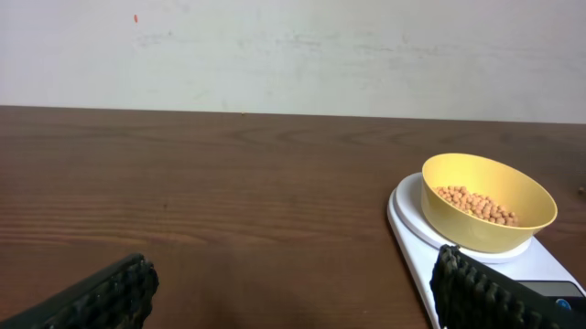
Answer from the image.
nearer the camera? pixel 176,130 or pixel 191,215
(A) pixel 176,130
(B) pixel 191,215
B
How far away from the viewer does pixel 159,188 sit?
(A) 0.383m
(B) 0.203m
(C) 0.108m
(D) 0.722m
A
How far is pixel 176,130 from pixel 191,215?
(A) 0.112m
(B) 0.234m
B
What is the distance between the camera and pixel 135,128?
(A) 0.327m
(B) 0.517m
B
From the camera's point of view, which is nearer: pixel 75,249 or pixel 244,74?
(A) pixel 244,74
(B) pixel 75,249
B
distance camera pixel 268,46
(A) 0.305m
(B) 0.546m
B
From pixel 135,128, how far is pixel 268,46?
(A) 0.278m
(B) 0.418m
A
